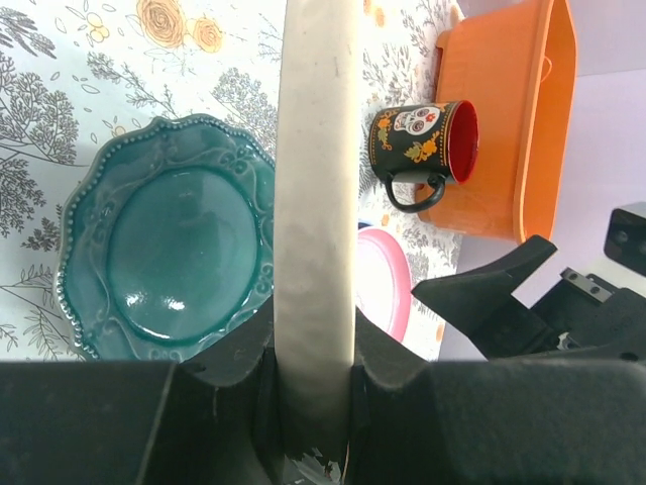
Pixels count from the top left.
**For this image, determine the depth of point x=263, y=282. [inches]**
14 in from the camera.

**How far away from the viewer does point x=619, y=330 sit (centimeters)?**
I'd estimate 25 cm.

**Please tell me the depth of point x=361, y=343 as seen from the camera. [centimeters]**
Approximately 9 cm.

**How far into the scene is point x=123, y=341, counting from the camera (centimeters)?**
Approximately 26 cm.

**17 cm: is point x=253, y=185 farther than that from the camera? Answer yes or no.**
Yes.

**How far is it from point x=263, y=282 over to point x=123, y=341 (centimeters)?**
~13 cm

